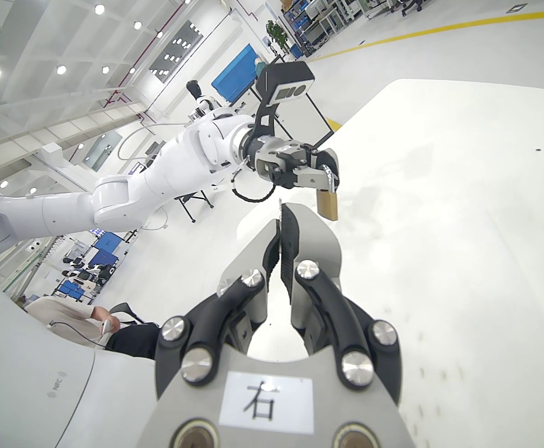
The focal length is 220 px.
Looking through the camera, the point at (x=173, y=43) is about 4.725 meters away.
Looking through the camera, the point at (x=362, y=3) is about 3.639 meters away.
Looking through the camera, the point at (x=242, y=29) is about 4.768 meters away.
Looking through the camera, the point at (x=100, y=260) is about 4.095 meters away.
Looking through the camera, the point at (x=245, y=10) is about 4.577 meters away.
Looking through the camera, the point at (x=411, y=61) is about 2.002 meters away.
